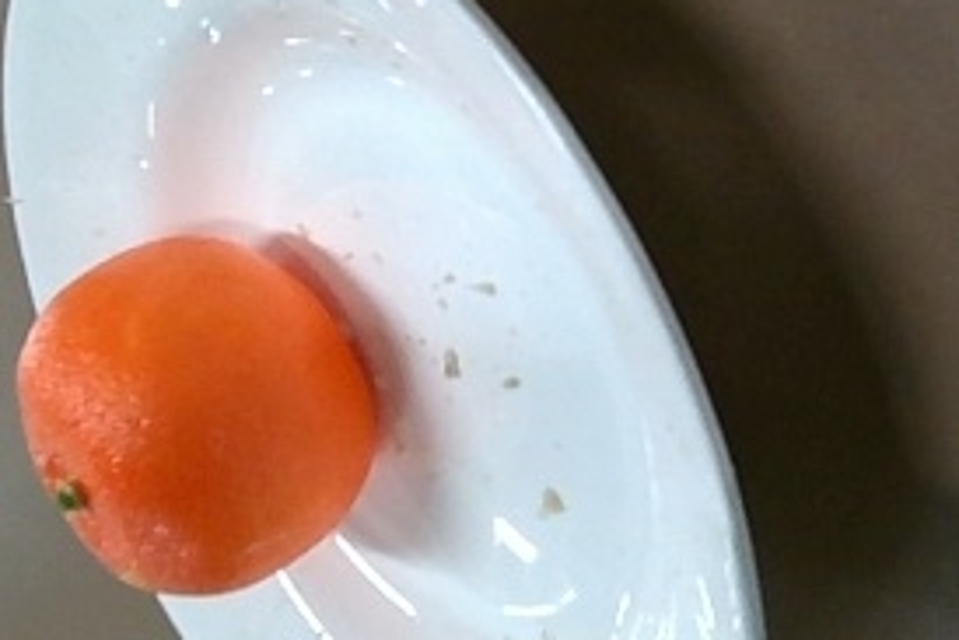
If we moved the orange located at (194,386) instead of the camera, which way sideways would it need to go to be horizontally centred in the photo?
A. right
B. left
A.
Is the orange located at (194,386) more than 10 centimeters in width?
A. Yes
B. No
B.
